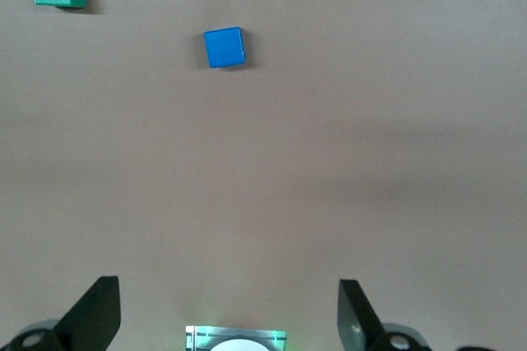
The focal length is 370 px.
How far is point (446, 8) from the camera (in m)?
0.540
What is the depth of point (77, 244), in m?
0.660
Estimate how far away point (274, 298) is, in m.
0.697
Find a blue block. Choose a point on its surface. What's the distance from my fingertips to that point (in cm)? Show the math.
Where the fingertips would meet: at (233, 287), depth ≈ 16.4 cm
Blue block: at (223, 43), depth ≈ 51.1 cm
Forward = object depth − fingertip depth = 51.1 − 16.4 = 34.7 cm
Right of the fingertips ≈ -3.5 cm
Down from the fingertips ≈ -20.8 cm
Distance = √(forward² + right² + down²) = √(34.7² + (-3.5)² + (-20.8)²) = 40.6 cm
